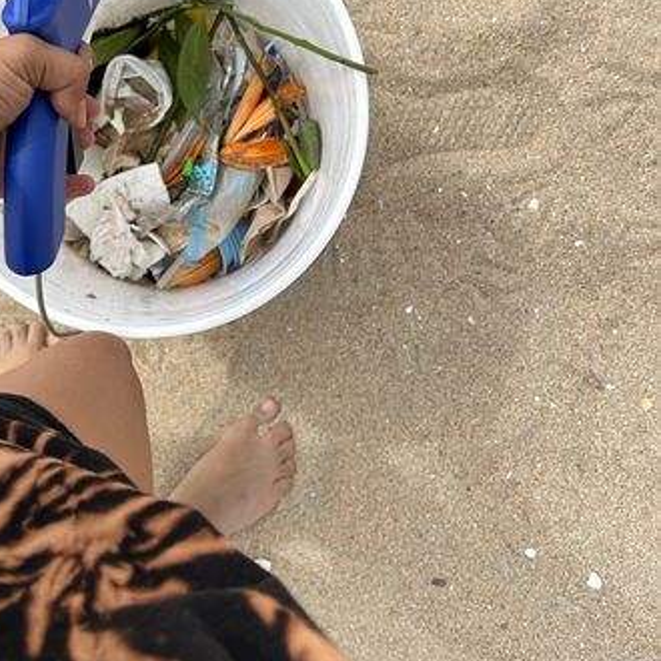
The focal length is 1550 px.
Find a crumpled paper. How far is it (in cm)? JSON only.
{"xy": [125, 221], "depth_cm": 113.0}
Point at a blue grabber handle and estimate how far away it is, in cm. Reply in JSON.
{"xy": [43, 129], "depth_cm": 87.3}
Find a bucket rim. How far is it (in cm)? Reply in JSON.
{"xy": [339, 197], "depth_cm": 100.9}
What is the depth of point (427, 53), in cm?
117.1
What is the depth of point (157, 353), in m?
1.23
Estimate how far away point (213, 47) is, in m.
1.16
